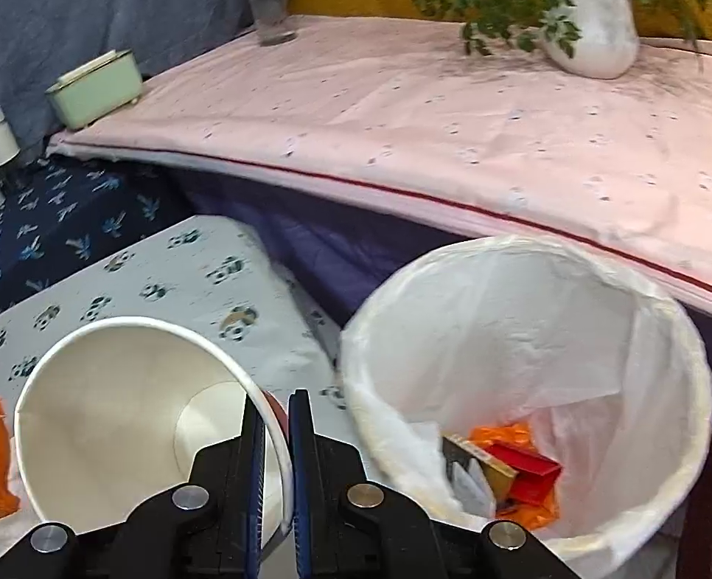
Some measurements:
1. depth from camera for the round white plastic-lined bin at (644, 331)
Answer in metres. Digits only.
0.297
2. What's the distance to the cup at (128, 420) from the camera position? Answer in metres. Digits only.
0.116
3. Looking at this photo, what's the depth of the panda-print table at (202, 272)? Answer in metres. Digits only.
0.411
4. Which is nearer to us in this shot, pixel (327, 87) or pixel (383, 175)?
pixel (383, 175)
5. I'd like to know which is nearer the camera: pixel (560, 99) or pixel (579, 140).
pixel (579, 140)
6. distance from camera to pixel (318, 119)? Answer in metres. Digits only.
0.549
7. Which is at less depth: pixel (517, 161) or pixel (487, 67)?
pixel (517, 161)
